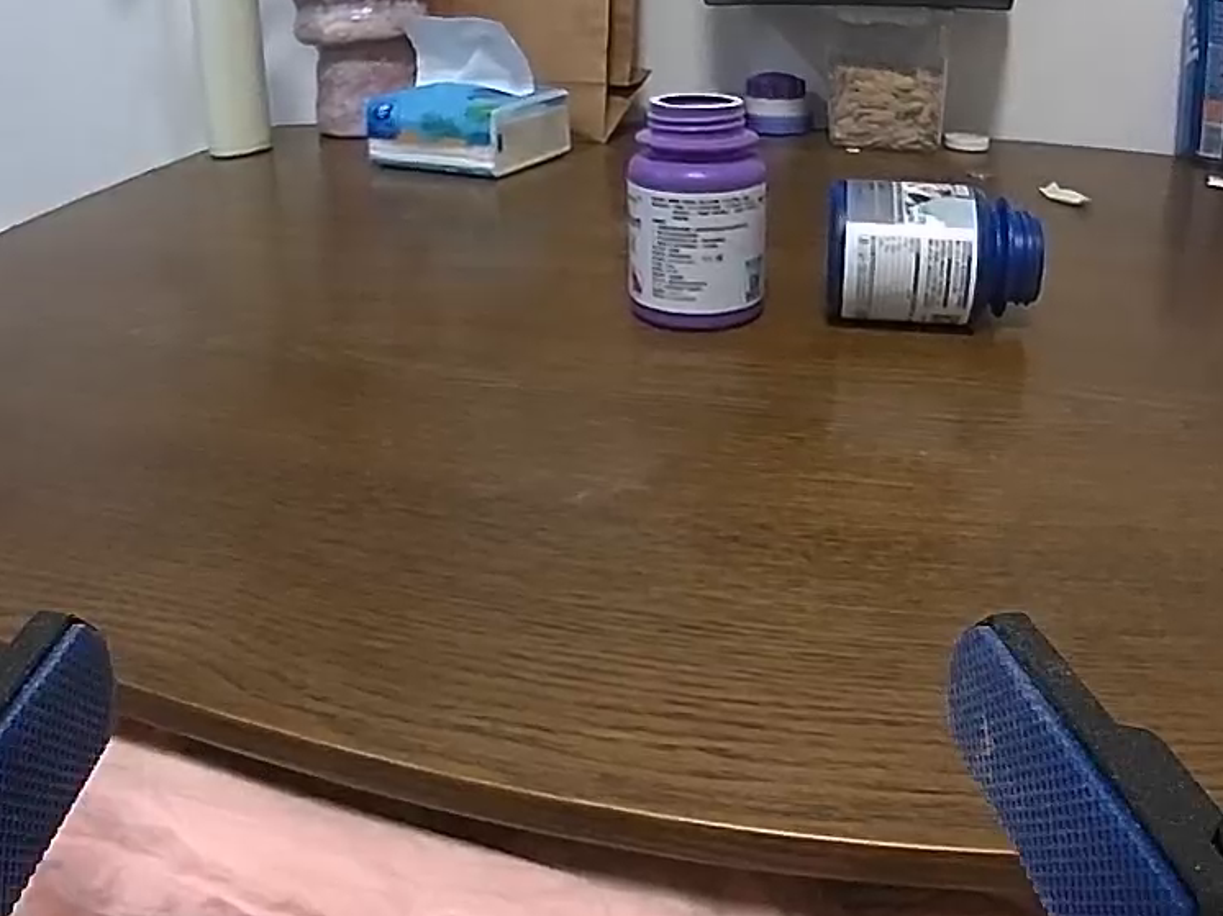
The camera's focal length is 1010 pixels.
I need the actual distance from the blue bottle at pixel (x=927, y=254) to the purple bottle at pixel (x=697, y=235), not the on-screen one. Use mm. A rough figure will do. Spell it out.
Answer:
One hundred millimetres.
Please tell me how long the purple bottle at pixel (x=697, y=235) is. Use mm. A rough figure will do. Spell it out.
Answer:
One hundred six millimetres.
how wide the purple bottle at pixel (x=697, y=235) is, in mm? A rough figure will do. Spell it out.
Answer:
Sixty-two millimetres.
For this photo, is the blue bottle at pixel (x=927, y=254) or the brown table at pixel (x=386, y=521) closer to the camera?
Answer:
The brown table.
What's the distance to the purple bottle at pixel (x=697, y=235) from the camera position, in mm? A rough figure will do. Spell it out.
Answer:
Four hundred twenty-eight millimetres.
